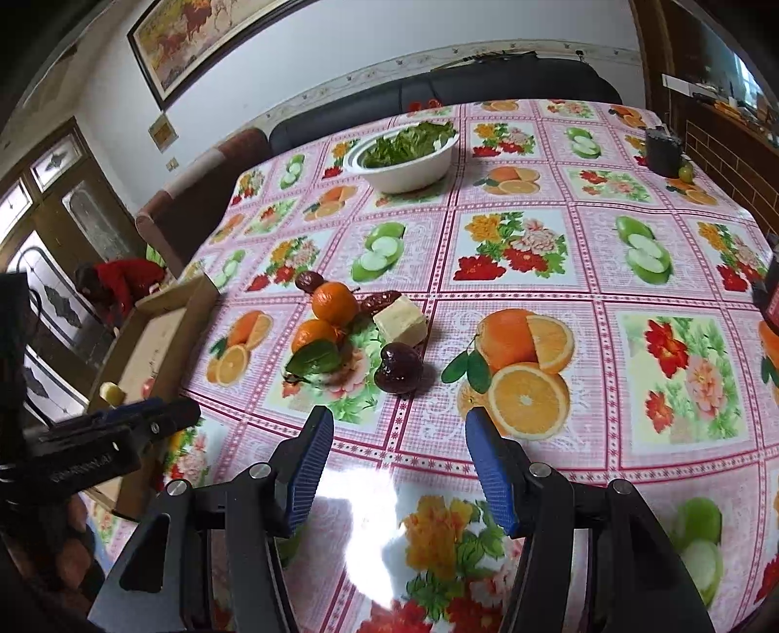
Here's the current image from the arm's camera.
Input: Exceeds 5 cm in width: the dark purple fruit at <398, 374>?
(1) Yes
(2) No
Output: (2) No
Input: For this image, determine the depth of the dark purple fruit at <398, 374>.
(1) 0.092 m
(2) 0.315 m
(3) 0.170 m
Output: (3) 0.170 m
